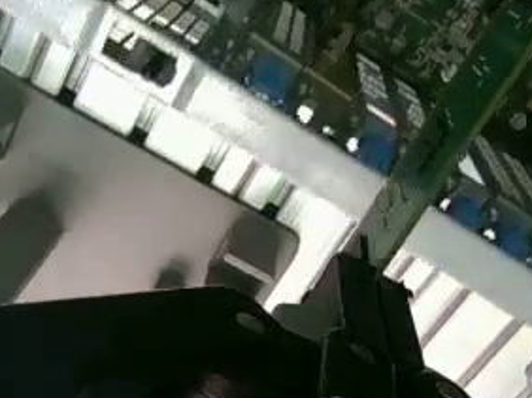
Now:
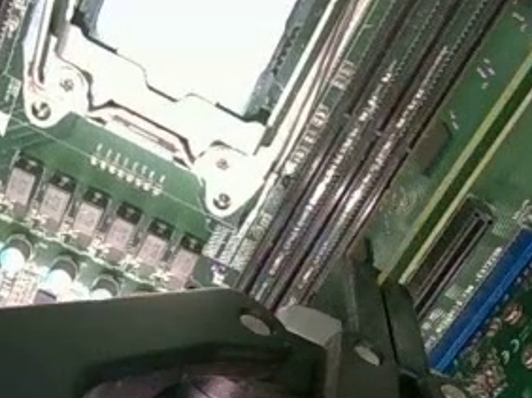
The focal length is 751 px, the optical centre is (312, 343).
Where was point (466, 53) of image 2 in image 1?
out of view
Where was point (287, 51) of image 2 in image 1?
out of view
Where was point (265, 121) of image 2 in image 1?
out of view
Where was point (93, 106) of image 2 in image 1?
out of view
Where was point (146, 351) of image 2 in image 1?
on the gripper
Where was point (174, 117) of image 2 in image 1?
out of view
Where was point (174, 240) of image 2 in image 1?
out of view
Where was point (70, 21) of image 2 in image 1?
out of view
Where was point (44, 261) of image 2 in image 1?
out of view
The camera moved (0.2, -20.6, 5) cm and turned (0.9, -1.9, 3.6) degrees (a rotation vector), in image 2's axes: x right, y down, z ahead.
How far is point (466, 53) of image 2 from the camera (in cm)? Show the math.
In image 1: out of view, so can't triangulate
Estimated depth ≈ 19.7 cm
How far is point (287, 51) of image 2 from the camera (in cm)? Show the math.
In image 1: out of view, so can't triangulate
Estimated depth ≈ 19.5 cm
